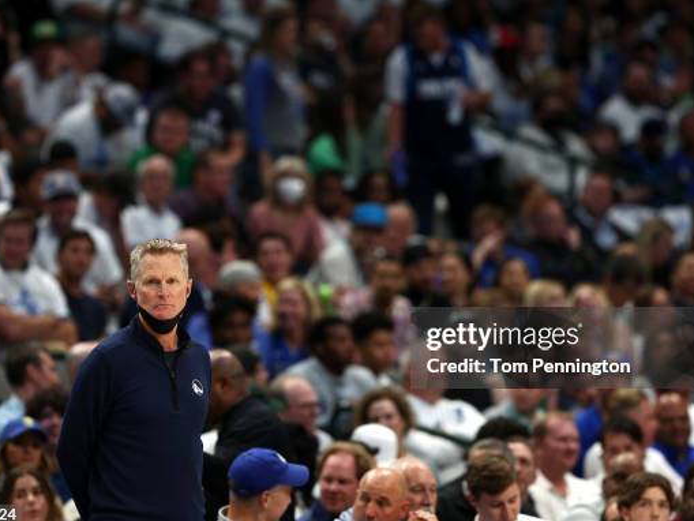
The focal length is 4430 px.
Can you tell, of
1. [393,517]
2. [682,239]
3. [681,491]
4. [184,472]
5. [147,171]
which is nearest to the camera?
[184,472]

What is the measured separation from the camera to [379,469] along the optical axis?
19.3 m

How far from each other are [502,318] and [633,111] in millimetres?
21922

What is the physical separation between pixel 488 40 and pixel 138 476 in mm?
26783

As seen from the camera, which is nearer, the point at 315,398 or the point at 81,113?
the point at 315,398

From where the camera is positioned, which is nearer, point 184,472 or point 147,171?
point 184,472

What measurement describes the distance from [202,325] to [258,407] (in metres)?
6.79

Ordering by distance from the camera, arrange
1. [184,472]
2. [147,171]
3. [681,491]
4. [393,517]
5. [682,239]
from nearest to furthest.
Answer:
[184,472]
[393,517]
[681,491]
[147,171]
[682,239]

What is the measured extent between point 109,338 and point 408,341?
14137 mm

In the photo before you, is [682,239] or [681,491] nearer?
[681,491]

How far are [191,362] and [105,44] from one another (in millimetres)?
22231

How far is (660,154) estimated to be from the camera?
39.6m

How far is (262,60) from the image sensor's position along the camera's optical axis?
3556 cm

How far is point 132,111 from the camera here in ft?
115

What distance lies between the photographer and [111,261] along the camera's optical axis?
30.2 m

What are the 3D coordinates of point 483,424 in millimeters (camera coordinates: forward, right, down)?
(23972, 737, 888)

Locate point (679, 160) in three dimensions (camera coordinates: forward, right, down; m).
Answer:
(39.73, 2.98, -0.90)

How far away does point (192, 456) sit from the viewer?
15.4m

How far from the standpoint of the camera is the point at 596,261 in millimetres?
35568

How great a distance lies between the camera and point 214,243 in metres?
31.0

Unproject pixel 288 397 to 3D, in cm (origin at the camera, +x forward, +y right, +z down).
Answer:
(2456, -32, 76)

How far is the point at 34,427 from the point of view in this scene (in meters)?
21.9

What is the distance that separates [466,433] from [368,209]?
7399 mm
